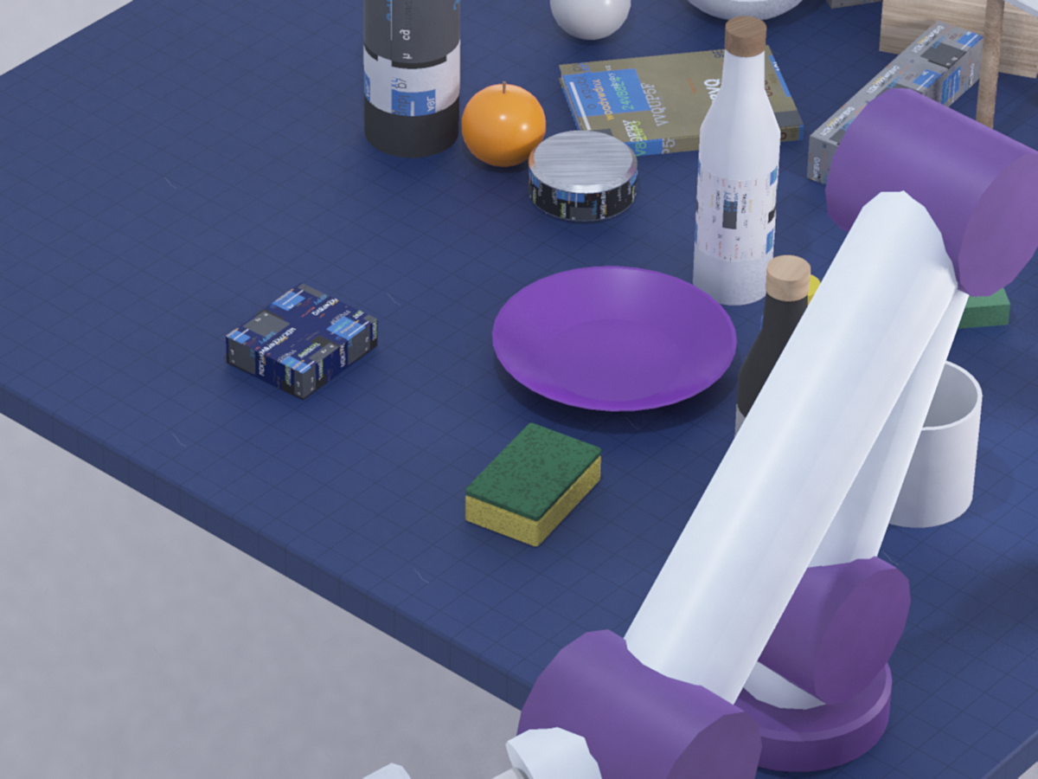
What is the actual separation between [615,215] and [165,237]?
13.79 inches

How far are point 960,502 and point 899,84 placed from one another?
50.2 centimetres

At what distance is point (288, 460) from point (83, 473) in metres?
1.318

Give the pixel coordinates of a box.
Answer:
(301, 341)

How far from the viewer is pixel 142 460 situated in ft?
10.730

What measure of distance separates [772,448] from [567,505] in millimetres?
461

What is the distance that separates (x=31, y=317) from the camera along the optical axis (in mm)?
3409

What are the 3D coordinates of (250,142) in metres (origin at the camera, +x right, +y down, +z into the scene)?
(-0.214, -0.197, 3.602)

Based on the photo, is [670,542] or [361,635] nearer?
[670,542]

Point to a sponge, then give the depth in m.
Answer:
(533,484), 3.208 m

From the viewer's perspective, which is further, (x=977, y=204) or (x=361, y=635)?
(x=361, y=635)

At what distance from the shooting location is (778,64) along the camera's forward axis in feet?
12.160

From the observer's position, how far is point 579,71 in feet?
12.034

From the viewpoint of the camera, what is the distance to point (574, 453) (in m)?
3.238

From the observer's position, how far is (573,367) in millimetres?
3363

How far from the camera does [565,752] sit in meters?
2.679

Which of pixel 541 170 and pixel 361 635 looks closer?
pixel 541 170

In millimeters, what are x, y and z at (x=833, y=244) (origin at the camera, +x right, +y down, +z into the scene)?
(244, -112, 3502)

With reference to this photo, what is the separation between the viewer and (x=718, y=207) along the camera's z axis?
133.32 inches
